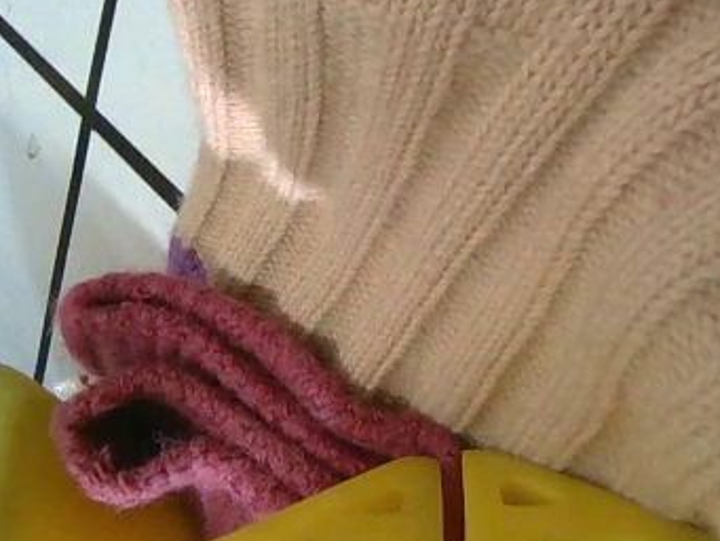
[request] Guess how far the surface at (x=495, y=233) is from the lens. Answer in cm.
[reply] 7.8
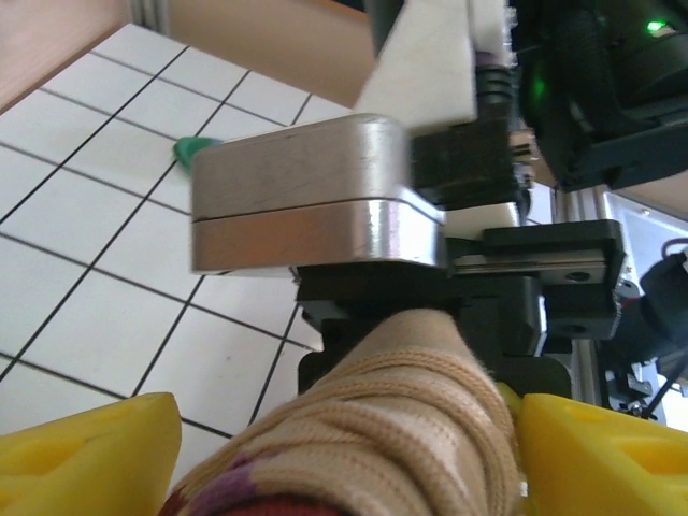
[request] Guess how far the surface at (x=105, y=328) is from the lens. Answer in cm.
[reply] 38.1
